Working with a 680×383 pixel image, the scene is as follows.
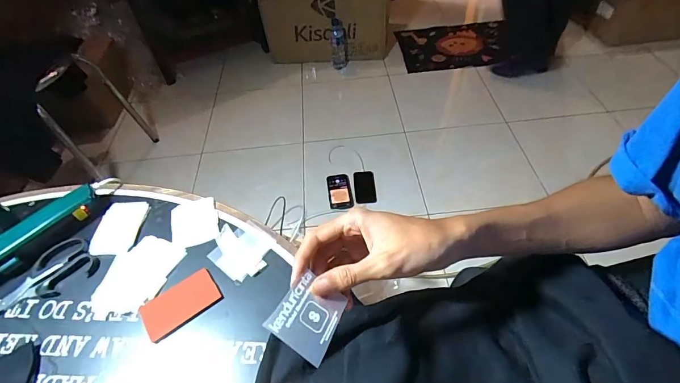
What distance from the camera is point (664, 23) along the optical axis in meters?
1.64

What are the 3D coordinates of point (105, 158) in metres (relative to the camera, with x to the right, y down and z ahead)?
(-0.935, -0.130, 1.453)

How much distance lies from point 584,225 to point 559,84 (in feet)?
4.98

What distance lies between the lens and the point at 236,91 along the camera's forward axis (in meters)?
1.65

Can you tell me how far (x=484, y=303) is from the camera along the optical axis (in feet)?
1.38

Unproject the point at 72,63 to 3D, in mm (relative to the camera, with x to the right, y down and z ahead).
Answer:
(-920, -441, 1254)

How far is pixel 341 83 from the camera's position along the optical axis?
5.334ft

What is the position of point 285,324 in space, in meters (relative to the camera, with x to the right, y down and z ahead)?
(-0.043, 0.104, 0.283)

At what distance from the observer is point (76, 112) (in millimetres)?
1389

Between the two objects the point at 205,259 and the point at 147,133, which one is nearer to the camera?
the point at 205,259

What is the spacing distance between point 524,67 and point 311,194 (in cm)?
111.4

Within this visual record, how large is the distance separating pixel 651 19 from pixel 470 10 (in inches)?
33.30

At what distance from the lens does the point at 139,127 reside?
143.8cm

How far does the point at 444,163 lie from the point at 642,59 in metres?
1.15

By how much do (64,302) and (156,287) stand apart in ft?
0.37

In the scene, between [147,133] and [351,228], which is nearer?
[351,228]

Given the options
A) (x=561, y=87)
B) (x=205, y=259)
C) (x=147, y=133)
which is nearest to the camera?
(x=205, y=259)

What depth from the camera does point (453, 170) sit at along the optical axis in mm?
1336

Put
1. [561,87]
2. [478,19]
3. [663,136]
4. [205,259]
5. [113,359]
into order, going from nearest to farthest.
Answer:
[663,136] → [113,359] → [205,259] → [561,87] → [478,19]

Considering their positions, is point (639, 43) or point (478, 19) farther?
point (478, 19)

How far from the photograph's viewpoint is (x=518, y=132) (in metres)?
1.39

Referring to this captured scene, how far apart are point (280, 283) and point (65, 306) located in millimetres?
263

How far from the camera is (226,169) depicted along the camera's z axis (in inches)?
53.96
